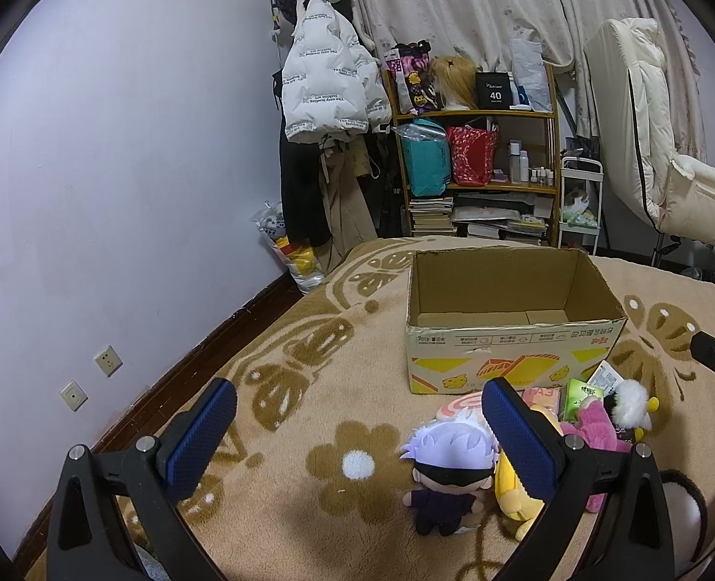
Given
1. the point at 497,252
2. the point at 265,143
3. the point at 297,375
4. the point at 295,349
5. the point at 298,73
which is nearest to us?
the point at 497,252

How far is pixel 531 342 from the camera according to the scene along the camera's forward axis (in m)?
0.239

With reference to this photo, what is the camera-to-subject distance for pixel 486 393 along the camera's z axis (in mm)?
98

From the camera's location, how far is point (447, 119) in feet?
3.379

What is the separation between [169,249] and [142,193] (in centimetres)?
24.5

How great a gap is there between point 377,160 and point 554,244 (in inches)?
35.74

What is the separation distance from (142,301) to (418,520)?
42.94 inches

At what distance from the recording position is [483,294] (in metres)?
0.385

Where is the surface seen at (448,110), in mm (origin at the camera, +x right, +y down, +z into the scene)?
(373, -739, 983)

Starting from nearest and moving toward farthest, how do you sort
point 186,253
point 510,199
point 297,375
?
1. point 297,375
2. point 186,253
3. point 510,199

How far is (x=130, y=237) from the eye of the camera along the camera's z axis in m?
0.783

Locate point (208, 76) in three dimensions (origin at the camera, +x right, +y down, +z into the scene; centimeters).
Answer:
(-64.3, -92.4, 87.1)

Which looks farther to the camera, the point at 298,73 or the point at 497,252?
the point at 298,73

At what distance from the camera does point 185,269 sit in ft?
3.302

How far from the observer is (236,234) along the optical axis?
3.908ft

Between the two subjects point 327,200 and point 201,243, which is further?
point 327,200

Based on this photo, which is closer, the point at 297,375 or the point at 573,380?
the point at 573,380

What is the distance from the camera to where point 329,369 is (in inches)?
15.01

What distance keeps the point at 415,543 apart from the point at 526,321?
1.081 ft

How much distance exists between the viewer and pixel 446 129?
3.401 feet

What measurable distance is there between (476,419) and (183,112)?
1.304 metres

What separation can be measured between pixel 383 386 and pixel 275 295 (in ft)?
3.874

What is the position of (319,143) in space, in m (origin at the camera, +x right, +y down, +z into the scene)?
(-0.155, -0.593, 1.061)
